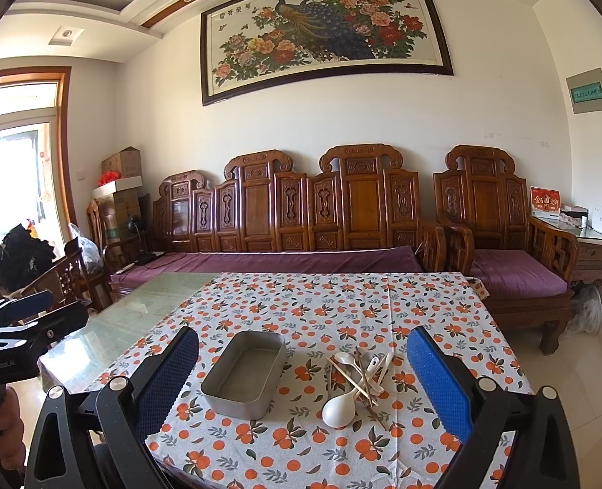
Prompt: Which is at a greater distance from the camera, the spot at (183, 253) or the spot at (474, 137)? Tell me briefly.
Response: The more distant is the spot at (183, 253).

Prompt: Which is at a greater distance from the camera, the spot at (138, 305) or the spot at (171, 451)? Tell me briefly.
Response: The more distant is the spot at (138, 305).

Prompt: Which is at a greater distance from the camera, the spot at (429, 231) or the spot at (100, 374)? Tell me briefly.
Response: The more distant is the spot at (429, 231).

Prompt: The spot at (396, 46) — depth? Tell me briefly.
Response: That's 121.6 cm.

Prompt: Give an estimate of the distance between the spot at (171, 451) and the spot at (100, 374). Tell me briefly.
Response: About 34.7 cm apart.

